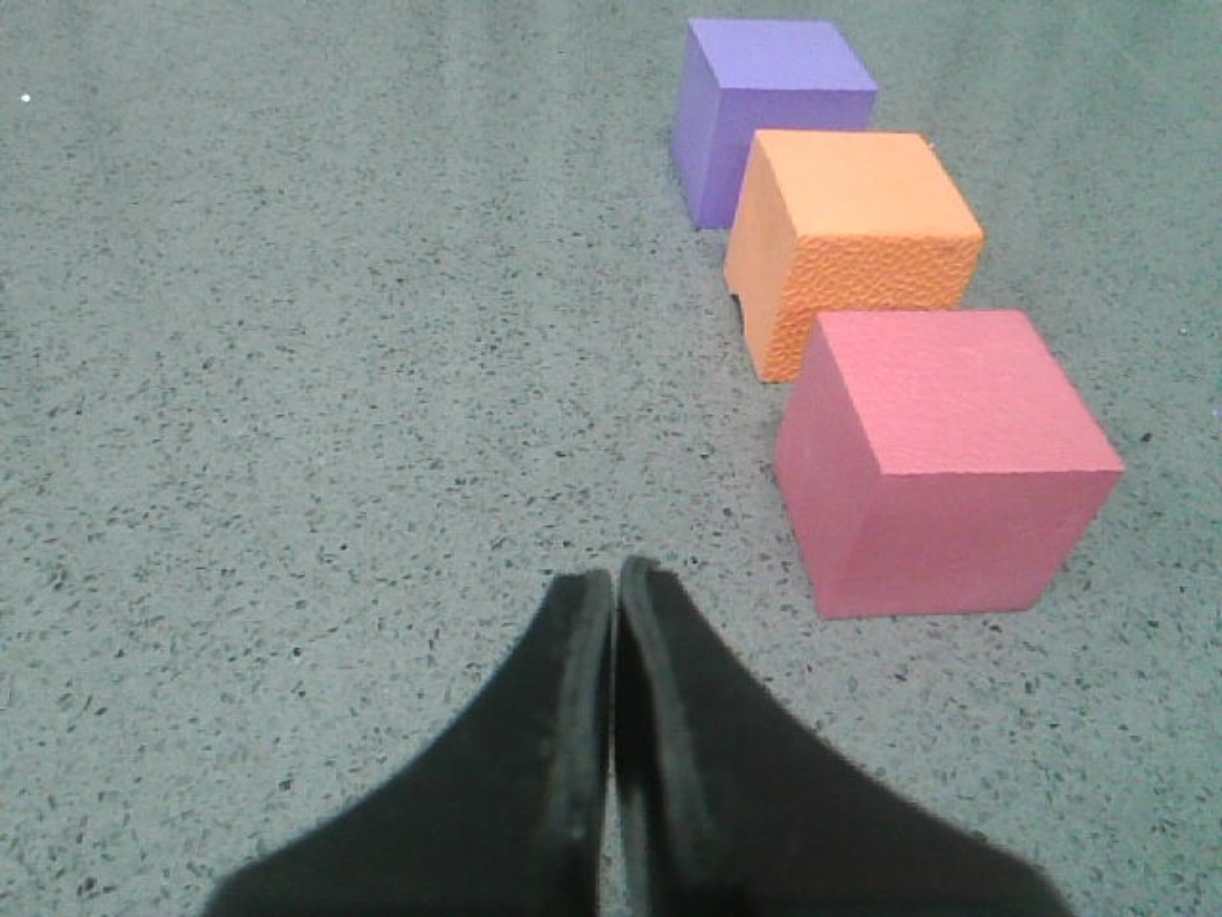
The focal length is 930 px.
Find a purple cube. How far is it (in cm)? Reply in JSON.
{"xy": [757, 75], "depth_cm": 34.8}
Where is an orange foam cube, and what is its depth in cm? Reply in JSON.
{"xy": [854, 220], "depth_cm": 28.1}
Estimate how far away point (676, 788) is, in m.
0.07
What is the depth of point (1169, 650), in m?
0.25
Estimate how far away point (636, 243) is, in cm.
36.8
